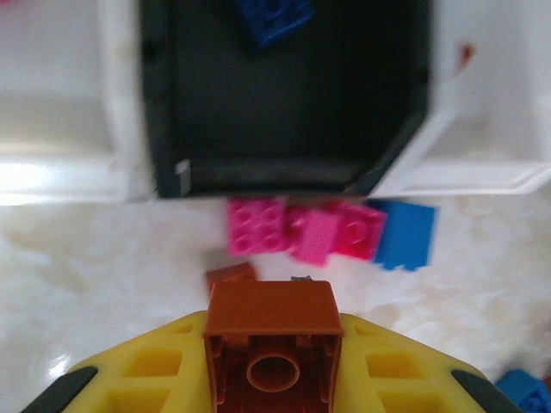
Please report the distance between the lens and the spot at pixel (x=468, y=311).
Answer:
10.5 inches.
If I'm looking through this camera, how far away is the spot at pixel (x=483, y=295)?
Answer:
10.5 inches.
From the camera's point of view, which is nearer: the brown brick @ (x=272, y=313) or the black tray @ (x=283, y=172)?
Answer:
The brown brick.
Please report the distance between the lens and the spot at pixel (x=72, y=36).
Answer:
6.9 inches.
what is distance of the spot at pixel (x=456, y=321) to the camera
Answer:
10.4 inches.
